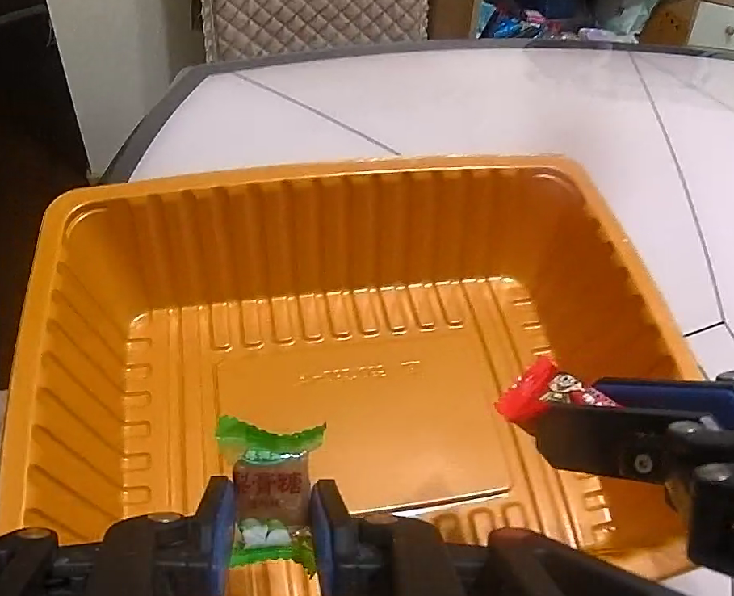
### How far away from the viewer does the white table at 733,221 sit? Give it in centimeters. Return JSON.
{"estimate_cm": 41.7}

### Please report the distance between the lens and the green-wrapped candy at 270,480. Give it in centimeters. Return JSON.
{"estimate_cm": 14.5}

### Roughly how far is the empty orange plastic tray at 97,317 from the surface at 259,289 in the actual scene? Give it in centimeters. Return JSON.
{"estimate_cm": 8.6}

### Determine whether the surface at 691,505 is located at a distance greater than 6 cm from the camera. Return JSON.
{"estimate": true}

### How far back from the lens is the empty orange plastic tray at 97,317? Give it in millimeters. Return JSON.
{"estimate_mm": 261}

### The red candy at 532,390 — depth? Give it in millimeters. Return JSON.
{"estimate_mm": 177}

